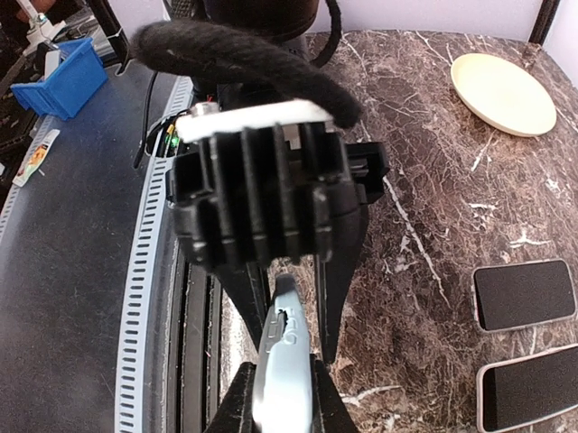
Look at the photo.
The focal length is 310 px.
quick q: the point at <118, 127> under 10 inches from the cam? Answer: No.
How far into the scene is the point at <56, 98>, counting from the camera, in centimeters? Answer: Around 47.4 centimeters.
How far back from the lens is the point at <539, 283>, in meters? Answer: Around 0.262 meters.
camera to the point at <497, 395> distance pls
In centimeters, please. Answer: Around 22.0 centimeters.
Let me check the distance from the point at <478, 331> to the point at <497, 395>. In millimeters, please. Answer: Around 73 millimeters.
